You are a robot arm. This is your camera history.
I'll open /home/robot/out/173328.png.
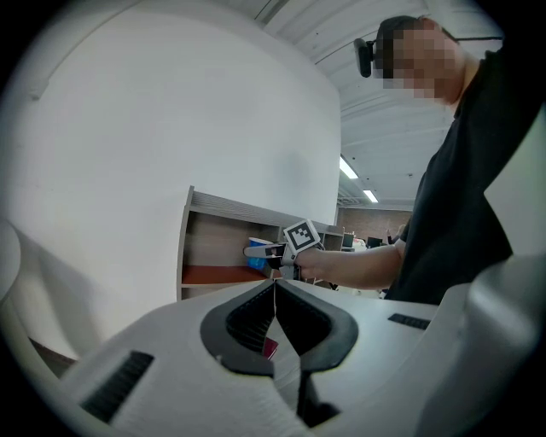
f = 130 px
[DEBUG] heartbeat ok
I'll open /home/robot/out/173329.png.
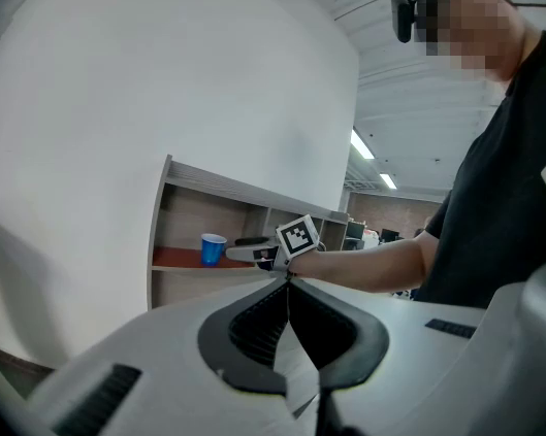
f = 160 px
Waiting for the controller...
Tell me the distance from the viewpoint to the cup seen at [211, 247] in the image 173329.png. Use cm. 42.4
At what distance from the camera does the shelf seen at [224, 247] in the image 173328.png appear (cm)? 48.2
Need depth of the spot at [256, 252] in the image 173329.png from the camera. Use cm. 31.6
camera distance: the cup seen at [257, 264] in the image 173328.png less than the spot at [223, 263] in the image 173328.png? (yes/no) yes
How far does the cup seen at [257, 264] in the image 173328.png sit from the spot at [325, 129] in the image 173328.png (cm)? 108.1
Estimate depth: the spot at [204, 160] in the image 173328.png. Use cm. 41.6
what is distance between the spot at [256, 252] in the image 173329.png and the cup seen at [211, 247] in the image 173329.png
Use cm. 17.4
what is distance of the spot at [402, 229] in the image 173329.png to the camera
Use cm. 409.4
